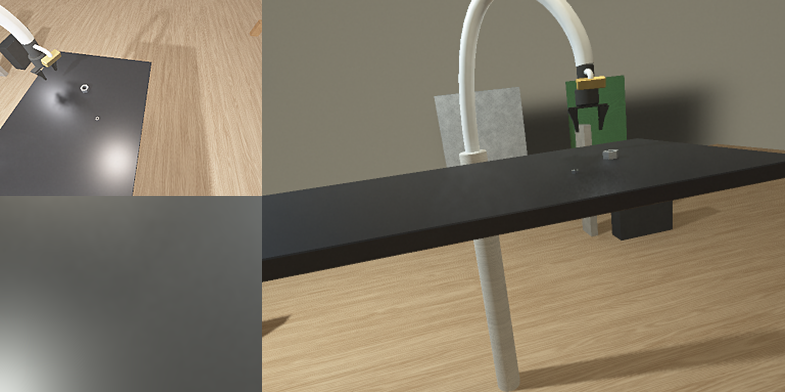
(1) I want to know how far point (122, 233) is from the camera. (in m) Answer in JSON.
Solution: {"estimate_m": 0.168}
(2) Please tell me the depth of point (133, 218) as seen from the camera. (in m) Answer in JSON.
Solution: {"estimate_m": 0.167}
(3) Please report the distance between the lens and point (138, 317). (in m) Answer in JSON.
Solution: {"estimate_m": 0.179}
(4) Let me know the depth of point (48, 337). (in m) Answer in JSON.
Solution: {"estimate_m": 0.173}
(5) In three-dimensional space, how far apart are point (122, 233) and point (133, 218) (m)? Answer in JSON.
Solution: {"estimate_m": 0.007}
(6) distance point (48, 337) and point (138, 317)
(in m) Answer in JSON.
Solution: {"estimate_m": 0.035}
